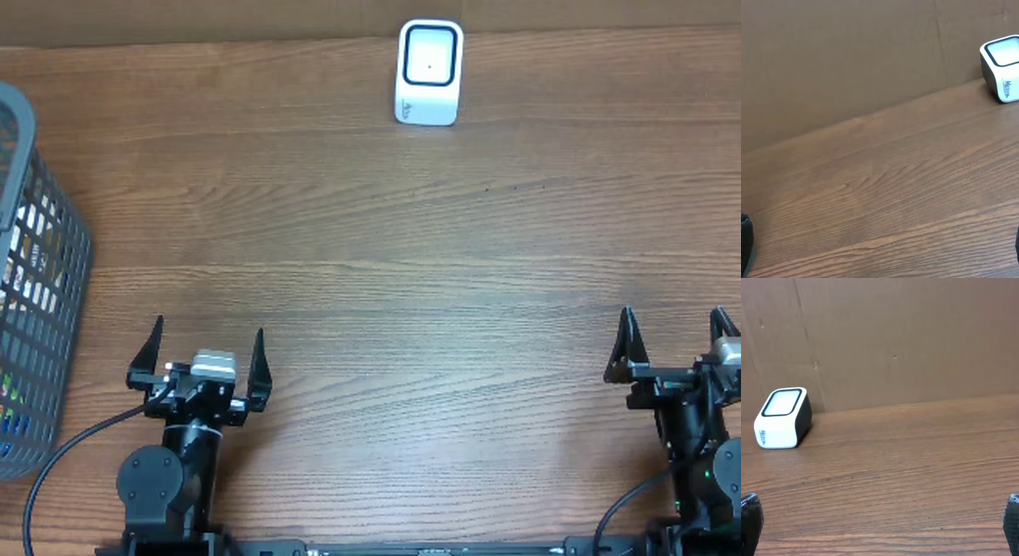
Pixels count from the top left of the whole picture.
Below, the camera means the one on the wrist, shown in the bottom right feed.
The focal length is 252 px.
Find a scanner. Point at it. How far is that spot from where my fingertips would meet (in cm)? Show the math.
Where the fingertips would meet: at (881, 507), depth ≈ 9.5 cm
Scanner: at (781, 417), depth ≈ 49.3 cm
Forward = object depth - fingertip depth = 49.3 - 9.5 = 39.8 cm
Right of the fingertips ≈ -19.7 cm
Down from the fingertips ≈ -3.2 cm
Straight-line distance = √(forward² + right² + down²) = √(39.8² + (-19.7)² + (-3.2)²) = 44.5 cm
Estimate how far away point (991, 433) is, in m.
0.456
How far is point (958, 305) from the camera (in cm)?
53.5
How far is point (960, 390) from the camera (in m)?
0.615
